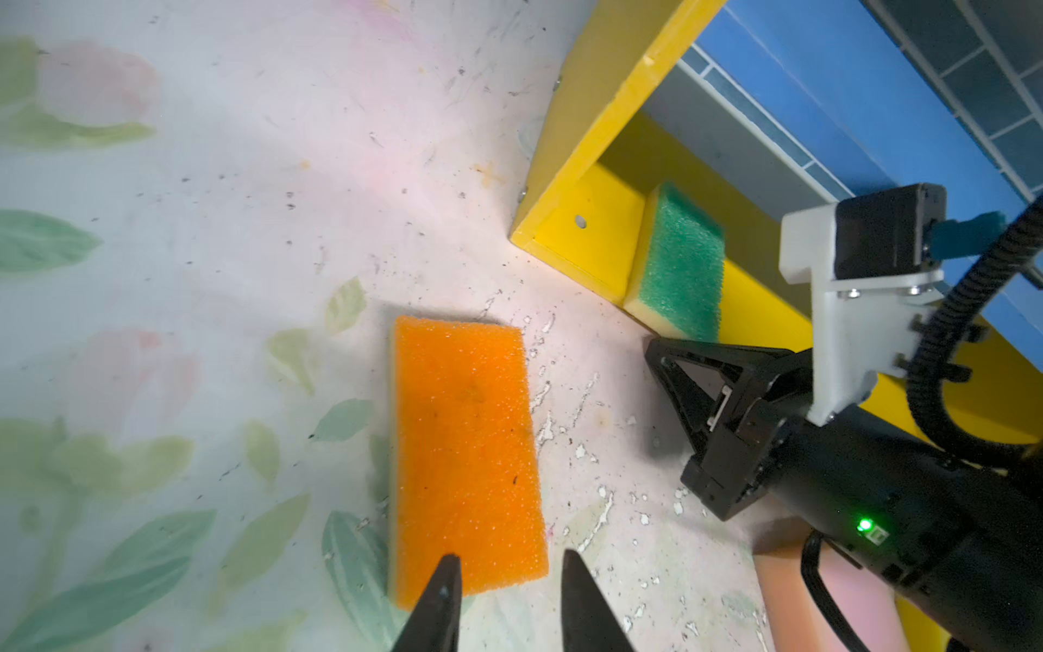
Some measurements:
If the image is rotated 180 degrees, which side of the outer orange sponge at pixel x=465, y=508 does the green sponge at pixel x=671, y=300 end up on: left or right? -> left
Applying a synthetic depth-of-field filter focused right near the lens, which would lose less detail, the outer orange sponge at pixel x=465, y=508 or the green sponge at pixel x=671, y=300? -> the outer orange sponge
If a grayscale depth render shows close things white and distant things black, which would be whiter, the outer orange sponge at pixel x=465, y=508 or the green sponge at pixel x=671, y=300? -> the outer orange sponge
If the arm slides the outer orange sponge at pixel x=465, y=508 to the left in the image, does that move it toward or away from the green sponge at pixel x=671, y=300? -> away from
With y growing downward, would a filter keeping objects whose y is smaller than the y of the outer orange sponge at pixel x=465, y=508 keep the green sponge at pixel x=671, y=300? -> yes
